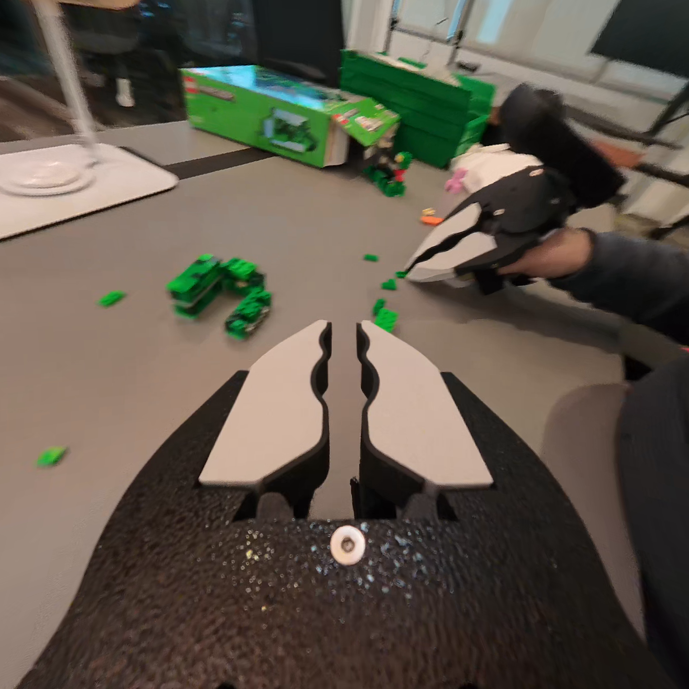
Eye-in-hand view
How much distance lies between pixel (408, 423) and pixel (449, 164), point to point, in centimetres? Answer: 71.7 centimetres.
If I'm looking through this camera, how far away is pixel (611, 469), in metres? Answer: 0.217 metres.
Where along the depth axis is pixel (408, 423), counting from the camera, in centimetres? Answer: 7.7 centimetres.
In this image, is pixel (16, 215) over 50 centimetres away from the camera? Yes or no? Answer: No.
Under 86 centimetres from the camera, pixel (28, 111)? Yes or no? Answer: No.
